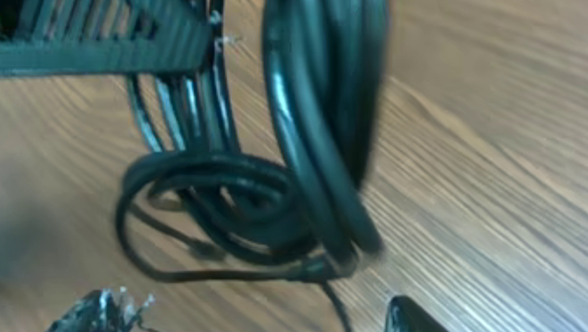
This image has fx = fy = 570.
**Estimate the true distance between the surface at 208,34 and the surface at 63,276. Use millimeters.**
300 mm

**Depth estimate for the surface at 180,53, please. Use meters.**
0.17 m

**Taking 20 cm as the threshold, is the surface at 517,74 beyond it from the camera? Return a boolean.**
True

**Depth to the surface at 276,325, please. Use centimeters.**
36 cm

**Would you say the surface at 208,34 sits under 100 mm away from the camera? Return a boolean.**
False

